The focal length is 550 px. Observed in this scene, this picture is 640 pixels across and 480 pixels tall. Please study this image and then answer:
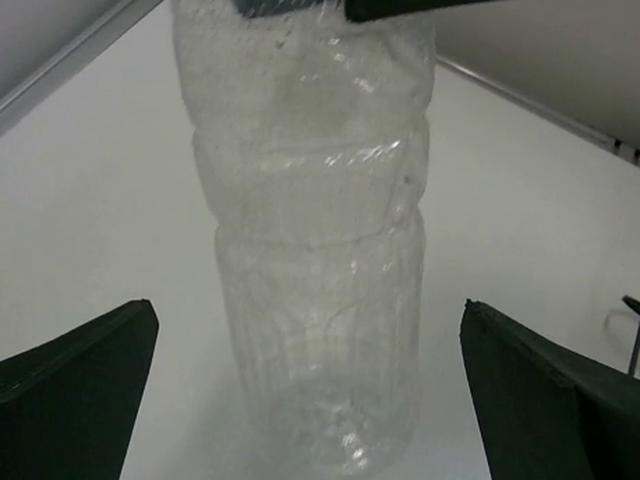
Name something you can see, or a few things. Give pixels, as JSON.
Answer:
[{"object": "clear bottle", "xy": [315, 302]}]

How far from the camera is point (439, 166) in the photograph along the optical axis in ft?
2.146

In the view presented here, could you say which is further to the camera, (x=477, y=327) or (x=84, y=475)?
(x=477, y=327)

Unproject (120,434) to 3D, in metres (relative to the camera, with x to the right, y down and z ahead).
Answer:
(-0.047, 0.046, 0.127)

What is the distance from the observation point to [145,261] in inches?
21.29

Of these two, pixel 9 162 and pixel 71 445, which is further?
pixel 9 162

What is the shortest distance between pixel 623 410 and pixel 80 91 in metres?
0.672

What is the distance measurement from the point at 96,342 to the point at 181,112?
562 mm

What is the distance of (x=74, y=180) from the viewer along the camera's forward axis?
573 millimetres

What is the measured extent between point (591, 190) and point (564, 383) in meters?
0.662

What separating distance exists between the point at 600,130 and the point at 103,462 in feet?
2.728

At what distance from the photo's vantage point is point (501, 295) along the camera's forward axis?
22.81 inches

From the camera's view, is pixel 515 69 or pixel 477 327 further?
pixel 515 69

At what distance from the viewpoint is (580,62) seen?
730 mm

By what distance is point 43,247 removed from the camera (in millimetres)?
533

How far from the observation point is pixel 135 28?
2.274ft

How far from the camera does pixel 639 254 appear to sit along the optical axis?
2.073 ft

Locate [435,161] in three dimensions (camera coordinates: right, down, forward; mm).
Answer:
(139, -95, 658)
